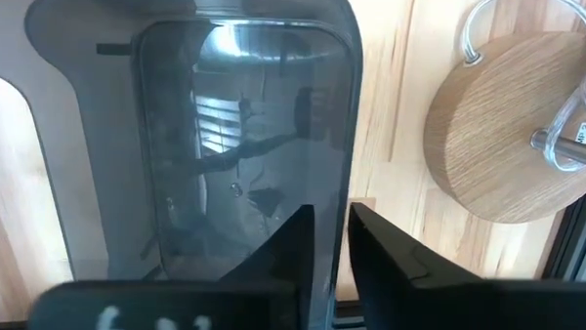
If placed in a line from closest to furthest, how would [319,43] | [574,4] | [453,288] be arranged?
[453,288], [319,43], [574,4]

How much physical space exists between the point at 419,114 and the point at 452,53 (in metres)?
0.051

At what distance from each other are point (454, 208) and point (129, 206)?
0.914ft

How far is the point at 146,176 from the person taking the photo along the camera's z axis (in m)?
0.235

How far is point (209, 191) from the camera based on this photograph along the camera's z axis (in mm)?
239

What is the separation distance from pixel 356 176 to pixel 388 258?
19.9cm

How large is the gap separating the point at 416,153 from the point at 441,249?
0.109m

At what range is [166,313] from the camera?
35 millimetres

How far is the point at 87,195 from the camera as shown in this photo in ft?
0.783

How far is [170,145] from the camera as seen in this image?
228 millimetres

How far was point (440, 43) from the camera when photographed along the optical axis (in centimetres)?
23.0

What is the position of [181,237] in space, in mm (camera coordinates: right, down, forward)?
(-88, 57, 250)

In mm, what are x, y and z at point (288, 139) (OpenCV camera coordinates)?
(-3, -18, 224)

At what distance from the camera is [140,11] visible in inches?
7.49

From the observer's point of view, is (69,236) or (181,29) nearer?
(181,29)

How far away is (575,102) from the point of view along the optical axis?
200 millimetres

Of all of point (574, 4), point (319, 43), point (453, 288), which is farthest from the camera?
point (574, 4)

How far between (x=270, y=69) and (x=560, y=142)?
0.200 m

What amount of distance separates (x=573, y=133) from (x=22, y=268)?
1.398 feet

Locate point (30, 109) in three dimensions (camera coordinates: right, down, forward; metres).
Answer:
(-0.176, -0.037, 0.212)

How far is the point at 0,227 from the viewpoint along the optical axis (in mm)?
242

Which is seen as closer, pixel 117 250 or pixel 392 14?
pixel 392 14

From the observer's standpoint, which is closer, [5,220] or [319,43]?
[319,43]
